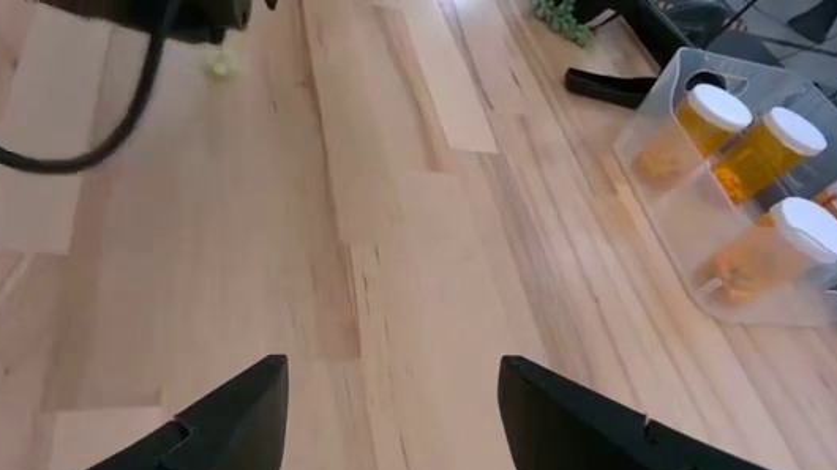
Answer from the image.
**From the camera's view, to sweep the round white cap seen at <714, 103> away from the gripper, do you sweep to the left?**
no

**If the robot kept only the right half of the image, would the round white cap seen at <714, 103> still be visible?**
yes

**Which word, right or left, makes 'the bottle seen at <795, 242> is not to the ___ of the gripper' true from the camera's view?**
left

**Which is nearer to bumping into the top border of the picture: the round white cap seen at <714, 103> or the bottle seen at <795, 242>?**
the round white cap

